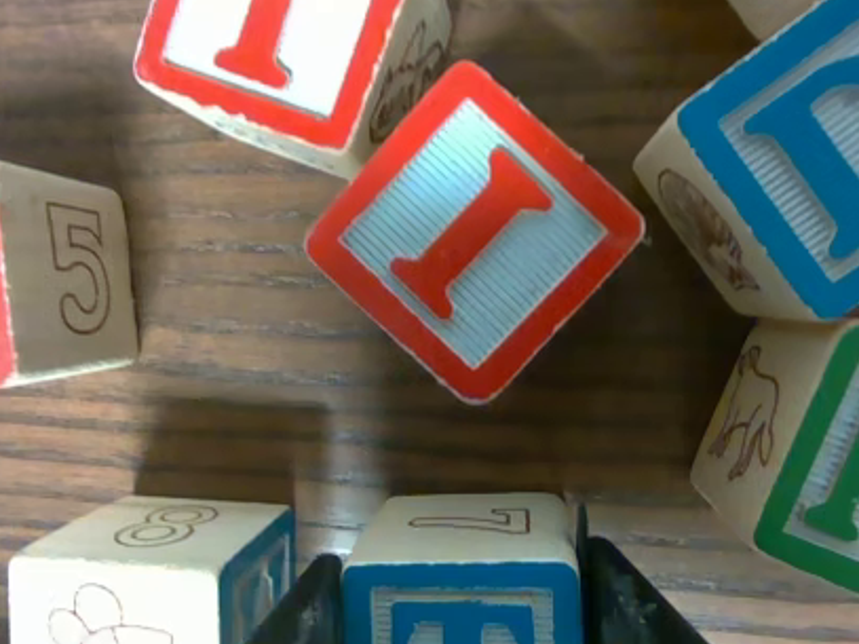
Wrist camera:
The block @ (475, 235) is approximately 3.0 cm in width.
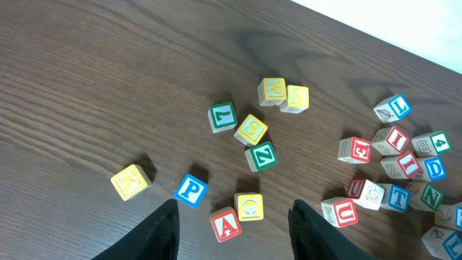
The yellow cube @ (253, 129) is approximately 2.9 cm in width.
